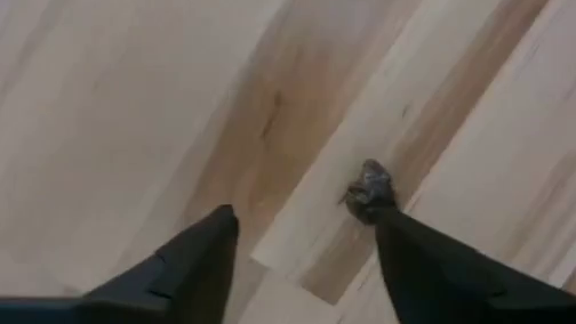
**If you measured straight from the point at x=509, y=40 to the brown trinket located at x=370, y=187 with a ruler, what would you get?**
The distance is about 8 centimeters.

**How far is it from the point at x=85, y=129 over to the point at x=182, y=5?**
Roughly 6 centimeters in a straight line.

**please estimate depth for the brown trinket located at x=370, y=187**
That's 15 centimeters.

